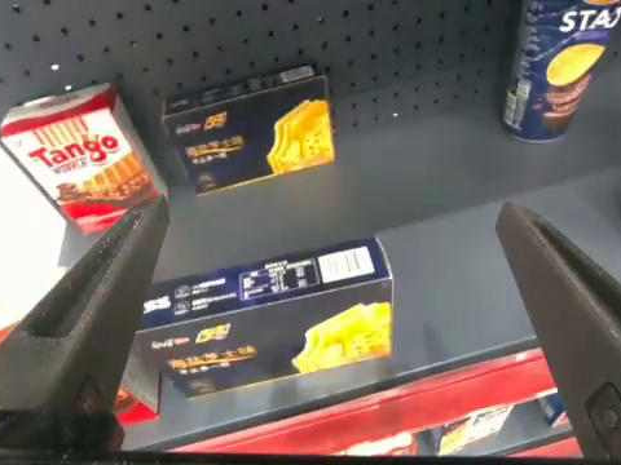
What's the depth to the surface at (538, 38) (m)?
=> 0.379 meters
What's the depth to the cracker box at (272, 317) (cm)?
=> 25.0 centimeters
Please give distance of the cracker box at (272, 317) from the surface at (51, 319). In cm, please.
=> 17.9 centimeters
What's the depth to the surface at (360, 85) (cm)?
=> 45.9 centimeters
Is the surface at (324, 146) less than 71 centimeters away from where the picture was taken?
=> yes
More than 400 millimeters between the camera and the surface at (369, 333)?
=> no
